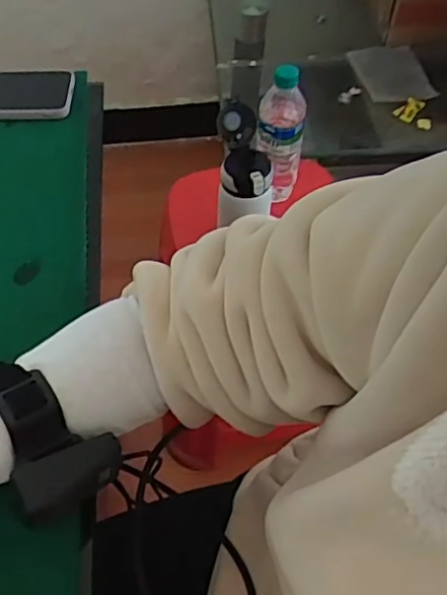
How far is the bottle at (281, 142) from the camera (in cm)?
89.1
